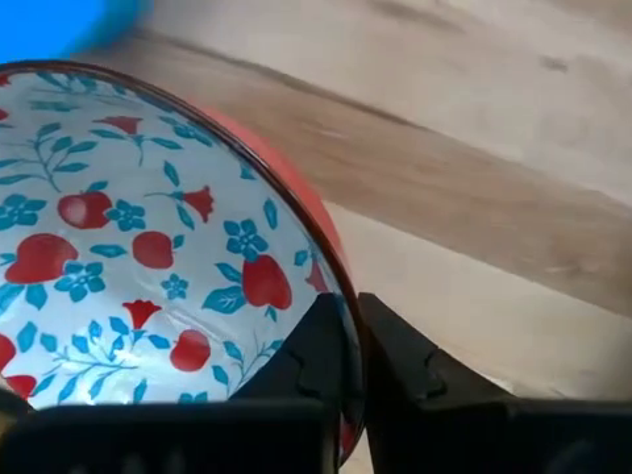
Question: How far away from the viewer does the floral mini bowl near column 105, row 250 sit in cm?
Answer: The camera is 14.0 cm from the floral mini bowl near column 105, row 250.

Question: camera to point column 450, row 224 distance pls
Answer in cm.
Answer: That's 18.7 cm.

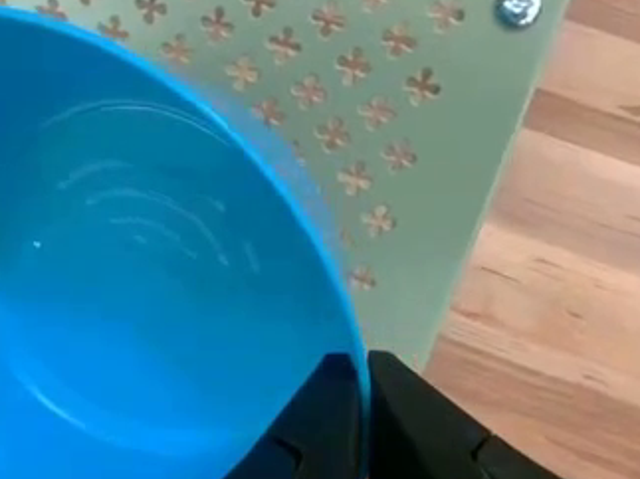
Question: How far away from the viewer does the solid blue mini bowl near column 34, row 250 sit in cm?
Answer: The camera is 14.8 cm from the solid blue mini bowl near column 34, row 250.

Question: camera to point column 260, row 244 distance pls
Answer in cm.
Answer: That's 14.1 cm.

